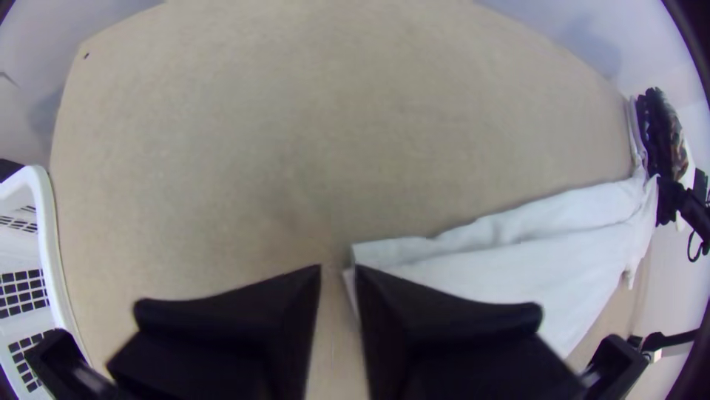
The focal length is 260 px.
If I drew a straight line from the spot at pixel (367, 64) to the spot at pixel (468, 117), how long would it be?
1: 2.0 cm
2: 8.0 cm
3: 4.0 cm
4: 1.0 cm
Answer:
2
Tell me the distance from the camera to the spot at pixel (421, 211).
1: 6.7 cm
2: 14.6 cm
Answer:
2
Guess how far the spot at pixel (325, 41) is from the lens.
1: 5.7 cm
2: 9.1 cm
3: 23.5 cm
4: 14.6 cm
Answer:
4
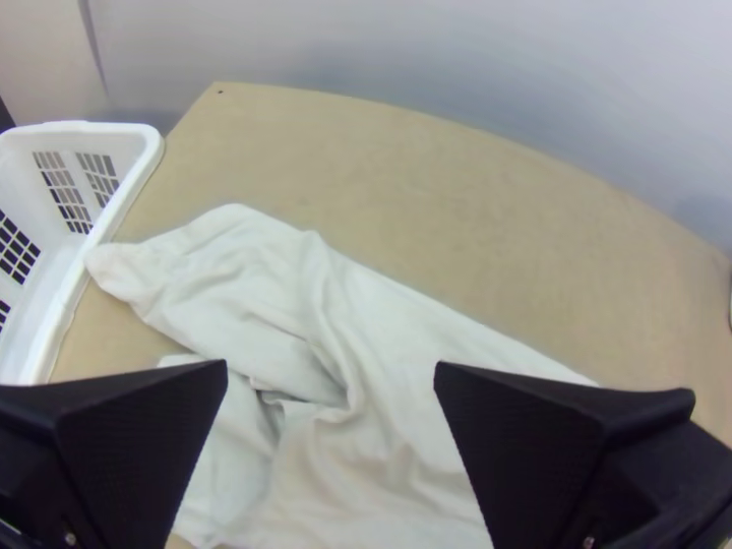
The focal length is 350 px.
If I drew a straight line from the spot at pixel (331, 192) to the spot at pixel (113, 158), how long would it be?
1: 29.5 cm
2: 54.7 cm
Answer:
1
Tell me the distance from the camera to the spot at pixel (44, 220).
1: 43.0 cm
2: 27.7 cm
Answer:
1
Guess how far the spot at pixel (533, 58) is from the lens.
1: 41.0 cm
2: 20.4 cm
3: 10.2 cm
4: 5.1 cm
Answer:
1
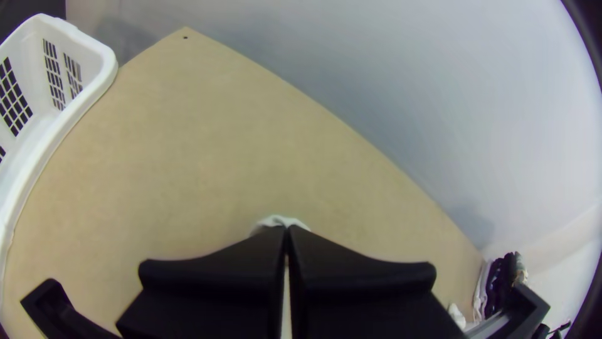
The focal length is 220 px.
If I drew a straight line from the spot at pixel (418, 123) to the spot at pixel (320, 139), how long would it be?
1: 27.6 cm
2: 40.5 cm
3: 18.7 cm
4: 12.7 cm
Answer:
1
Tell me the distance from the camera to the spot at pixel (288, 78).
1: 88.7 cm
2: 188.2 cm
3: 41.8 cm
4: 399.6 cm
Answer:
3
Guess how far the spot at pixel (241, 120) is from the lens.
1: 22.9 cm
2: 58.6 cm
3: 93.8 cm
4: 36.7 cm
Answer:
1
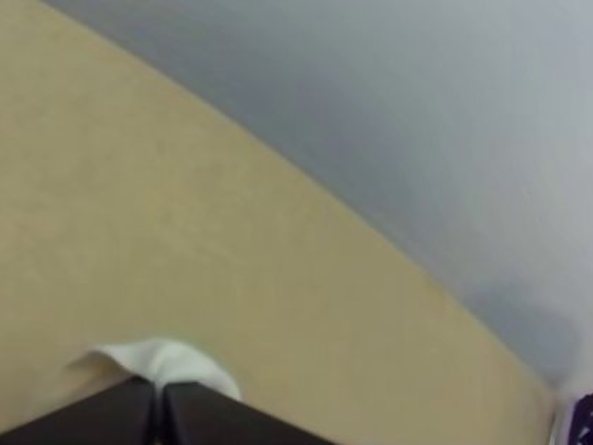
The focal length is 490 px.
If I drew a straight line from the spot at pixel (368, 169) to the spot at pixel (411, 407), how long would it be?
1: 18.9 cm
2: 47.2 cm
3: 12.0 cm
4: 29.9 cm
Answer:
4
Tell me the distance from the camera to the spot at pixel (411, 407).
1: 39.0 cm
2: 68.7 cm
Answer:
1
Guess how far the spot at pixel (466, 415) is from the lens.
1: 11.5 cm
2: 22.9 cm
3: 91.4 cm
4: 45.8 cm
Answer:
4
